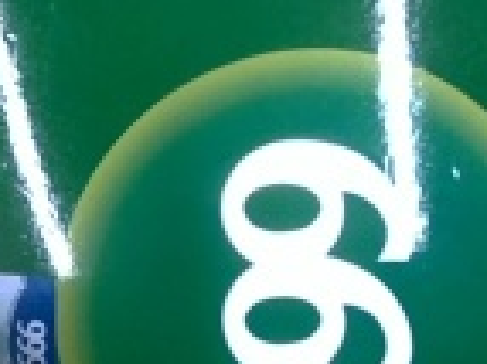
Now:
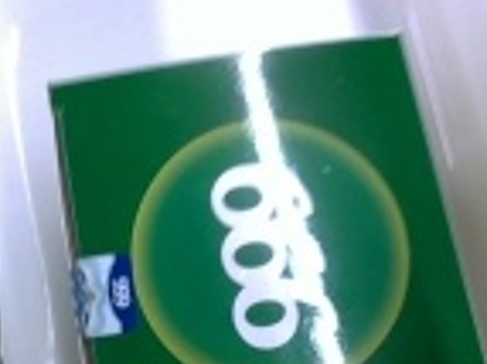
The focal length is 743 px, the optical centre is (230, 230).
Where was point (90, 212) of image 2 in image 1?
moved
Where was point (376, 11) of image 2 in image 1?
hidden
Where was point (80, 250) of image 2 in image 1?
moved
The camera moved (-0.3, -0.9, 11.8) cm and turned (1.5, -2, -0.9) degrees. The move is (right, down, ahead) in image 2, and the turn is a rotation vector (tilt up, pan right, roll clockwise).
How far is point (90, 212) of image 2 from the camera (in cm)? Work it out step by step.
Same point in image 1: it moved, so can't triangulate
Depth ≈ 14.5 cm
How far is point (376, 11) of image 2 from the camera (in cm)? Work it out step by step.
Same point in image 1: hidden, so can't triangulate
Depth ≈ 23.8 cm
